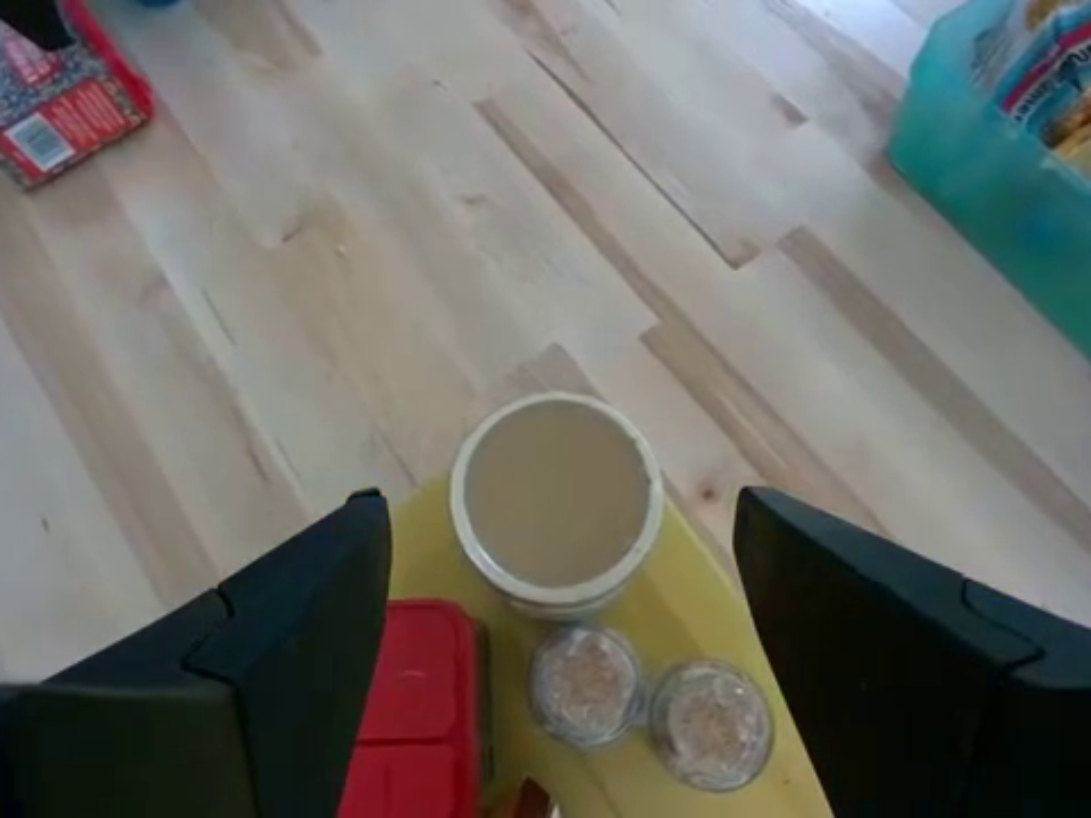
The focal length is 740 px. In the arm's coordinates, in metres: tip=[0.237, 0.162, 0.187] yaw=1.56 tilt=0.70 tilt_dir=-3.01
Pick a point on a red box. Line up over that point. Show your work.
Red box: at (414, 775)
Spot straight below the gripper: (589, 586)
Gap right in the picture: about -0.049 m
Gap up in the picture: about -0.049 m
Picture right, in the arm's axes = (cos(yaw), sin(yaw)) = (cos(1.56), sin(1.56)) = (0.011, 1.000)
Picture up, in the arm's axes = (-sin(yaw), cos(yaw)) = (-1.000, 0.011)
Move = gap right * picture right + gap up * picture up = -0.049 * (0.011, 1.000) + (-0.049) * (-1.000, 0.011) = (0.048, -0.050) m
New position = tip + move = (0.237, 0.162) + (0.048, -0.050) = (0.285, 0.112) m
Length of the move = sqrt(0.048^2 + (-0.050)^2) = 0.069 m
Lined up to begin with (within 0.02 m)? 0.069 >= 0.02, so no
